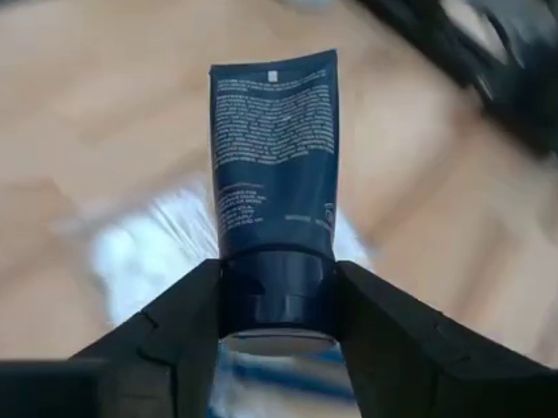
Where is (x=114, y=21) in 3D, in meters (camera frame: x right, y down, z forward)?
(-0.136, -0.154, 0.335)

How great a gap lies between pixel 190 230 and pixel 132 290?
4.6cm

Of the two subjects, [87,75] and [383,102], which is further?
[383,102]

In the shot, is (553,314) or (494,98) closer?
(553,314)

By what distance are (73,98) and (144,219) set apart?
0.386ft

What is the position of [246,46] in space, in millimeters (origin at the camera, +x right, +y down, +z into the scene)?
(-30, -144, 374)

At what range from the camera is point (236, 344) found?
0.10 metres

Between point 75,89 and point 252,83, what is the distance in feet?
0.76

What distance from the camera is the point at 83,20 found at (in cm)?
32.5

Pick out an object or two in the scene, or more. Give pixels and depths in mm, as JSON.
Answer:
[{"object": "dark blue toiletry tube", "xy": [273, 161], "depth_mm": 105}]

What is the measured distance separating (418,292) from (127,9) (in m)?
0.32

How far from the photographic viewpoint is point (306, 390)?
235 mm

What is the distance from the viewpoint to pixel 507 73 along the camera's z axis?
1.448ft

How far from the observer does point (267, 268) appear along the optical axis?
96mm

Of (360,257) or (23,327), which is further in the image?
(360,257)

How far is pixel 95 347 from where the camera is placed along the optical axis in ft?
0.20

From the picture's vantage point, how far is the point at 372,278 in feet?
0.31

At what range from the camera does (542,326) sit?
329 millimetres
